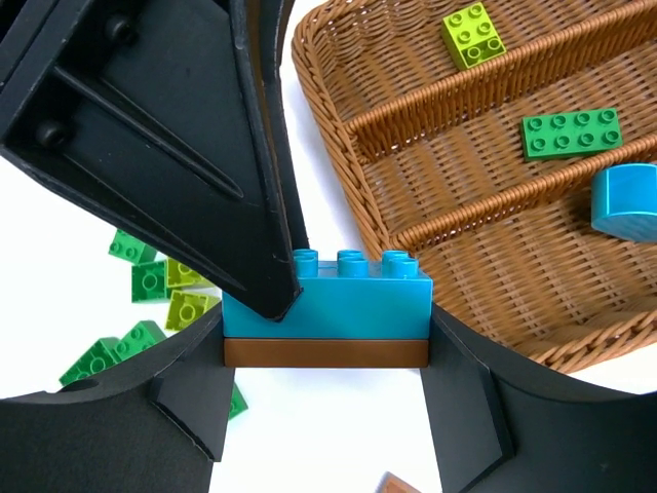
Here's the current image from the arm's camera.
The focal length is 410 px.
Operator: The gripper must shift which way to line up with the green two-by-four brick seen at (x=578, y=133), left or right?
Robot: right
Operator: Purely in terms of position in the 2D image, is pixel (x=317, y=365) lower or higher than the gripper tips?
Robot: lower
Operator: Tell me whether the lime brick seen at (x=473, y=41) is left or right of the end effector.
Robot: right
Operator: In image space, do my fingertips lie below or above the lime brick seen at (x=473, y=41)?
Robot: below
